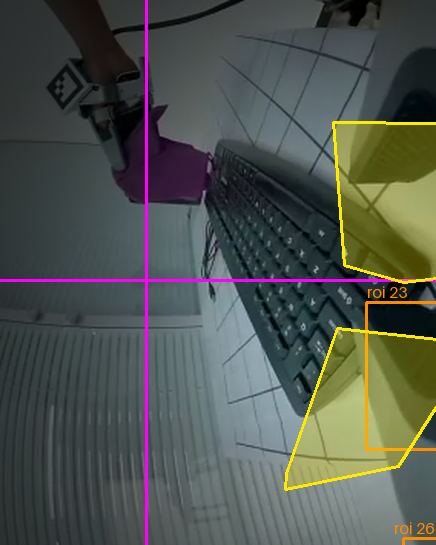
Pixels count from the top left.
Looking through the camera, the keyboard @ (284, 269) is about 17.9 centimeters away.
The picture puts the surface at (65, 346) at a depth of 52.7 centimeters.
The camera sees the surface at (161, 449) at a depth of 44.3 centimeters.
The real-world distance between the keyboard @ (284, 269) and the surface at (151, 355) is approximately 49.1 centimeters.
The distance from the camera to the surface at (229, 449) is 39.7 centimeters.
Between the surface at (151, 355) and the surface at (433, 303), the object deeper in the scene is the surface at (151, 355).
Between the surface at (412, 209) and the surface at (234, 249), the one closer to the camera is the surface at (412, 209).
